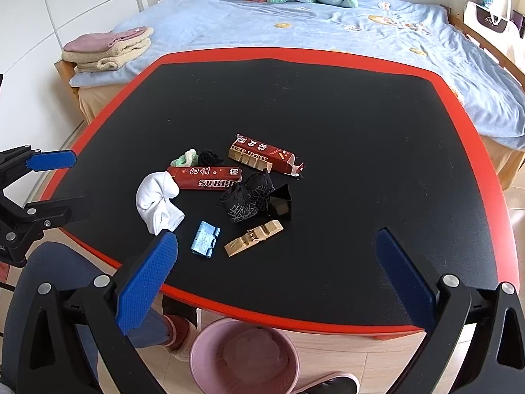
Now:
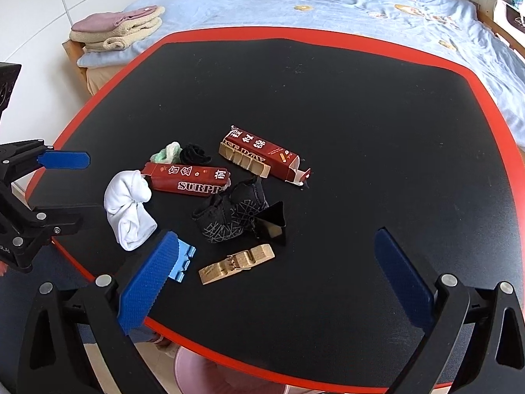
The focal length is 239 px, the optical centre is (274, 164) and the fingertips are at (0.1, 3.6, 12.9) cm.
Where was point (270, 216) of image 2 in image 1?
[280, 194]
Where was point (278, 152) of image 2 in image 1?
[277, 152]
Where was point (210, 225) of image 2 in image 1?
[234, 206]
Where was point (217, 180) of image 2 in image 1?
[231, 176]
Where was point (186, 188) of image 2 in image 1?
[206, 184]
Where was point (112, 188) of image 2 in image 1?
[145, 187]
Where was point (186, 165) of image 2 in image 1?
[204, 167]
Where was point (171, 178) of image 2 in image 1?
[192, 178]
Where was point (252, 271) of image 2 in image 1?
[267, 241]
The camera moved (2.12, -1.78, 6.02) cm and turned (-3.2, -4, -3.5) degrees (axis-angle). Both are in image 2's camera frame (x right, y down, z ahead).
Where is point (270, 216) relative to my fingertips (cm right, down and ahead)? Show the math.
Same point in image 1: (280, 194)
Lens distortion: small
Corrected for the turn = (280, 194) rotated by (3.2, 4, 3.5) degrees = (295, 181)
Disparity in y = 181 - 216 = -35 px
Pixels from centre = 181 - 164 = 17 px
Depth = (focal length · move down - pixels from centre · move ahead) / disparity = (239 · (-1.78) - 17 · 6.02) / (-35) = (-425.42 - 102.34) / (-35) = -527.76 / (-35) = 15.1 cm
Right of the camera = (x - centre x) · depth / focal length = (270 - 274) · 15.1 / 239 = -0.3 cm
Down from the camera = (y - centre y) · depth / focal length = (216 - 164) · 15.1 / 239 = 3.3 cm
From the fingertips = (right, down, depth) - fingertips = (-0.3, 3.3, 15.1) - (0.1, 3.6, 12.9) = (-0.4, -0.3, 2.2) cm
Between the fingers? no
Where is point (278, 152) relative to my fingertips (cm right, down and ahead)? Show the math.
Same point in image 1: (277, 152)
Lens distortion: small
Corrected for the turn = (277, 152) rotated by (3.2, 4, 3.5) degrees = (295, 139)
Disparity in x = 295 - 278 = 17 px
Pixels from centre = 295 - 274 = 21 px
Depth = (focal length · move right - pixels from centre · move ahead) / disparity = (239 · 2.12 - 21 · 6.02) / 17 = (506.68 - 126.42) / 17 = 380.26 / 17 = 22.4 cm
Right of the camera = (x - centre x) · depth / focal length = (278 - 274) · 22.4 / 239 = 0.4 cm
Down from the camera = (y - centre y) · depth / focal length = (152 - 164) · 22.4 / 239 = -1.1 cm
From the fingertips = (right, down, depth) - fingertips = (0.4, -1.1, 22.4) - (0.1, 3.6, 12.9) = (0.3, -4.7, 9.5) cm
Between the fingers? no
